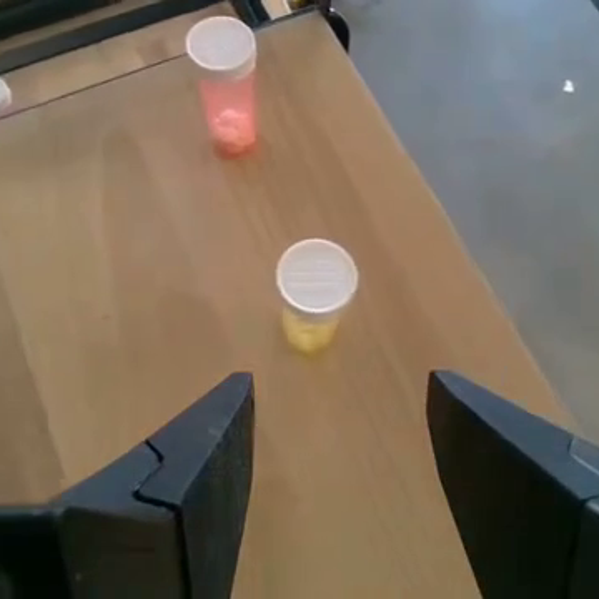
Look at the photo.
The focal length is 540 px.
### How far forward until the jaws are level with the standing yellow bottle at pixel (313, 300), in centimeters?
That'd be 6.7 cm.

